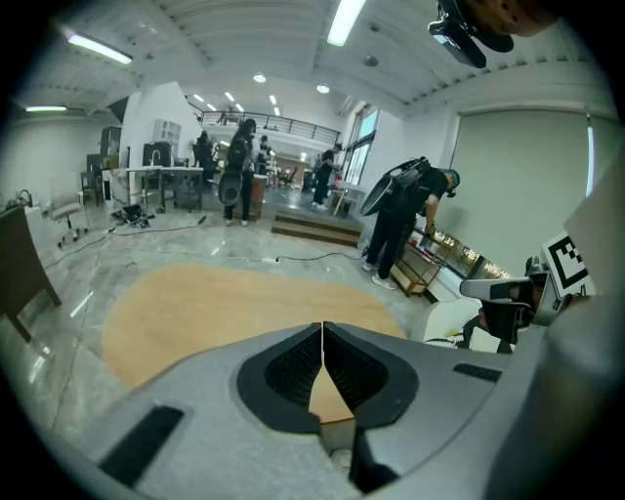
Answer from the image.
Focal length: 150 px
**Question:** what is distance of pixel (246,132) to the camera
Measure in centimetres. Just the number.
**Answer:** 145.4

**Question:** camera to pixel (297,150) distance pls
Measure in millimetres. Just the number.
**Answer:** 4636

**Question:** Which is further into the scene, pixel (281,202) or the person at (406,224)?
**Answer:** pixel (281,202)

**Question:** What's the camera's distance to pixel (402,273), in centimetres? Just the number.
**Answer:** 155.9

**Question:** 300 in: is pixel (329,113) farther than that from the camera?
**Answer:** No

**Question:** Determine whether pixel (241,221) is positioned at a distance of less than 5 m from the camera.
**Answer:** Yes

